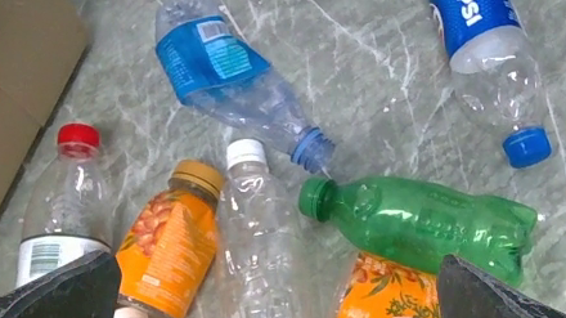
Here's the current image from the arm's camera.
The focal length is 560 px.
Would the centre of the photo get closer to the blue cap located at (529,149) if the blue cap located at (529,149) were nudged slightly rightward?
no
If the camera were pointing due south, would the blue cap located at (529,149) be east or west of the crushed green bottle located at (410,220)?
west
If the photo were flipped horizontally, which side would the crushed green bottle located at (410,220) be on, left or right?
left
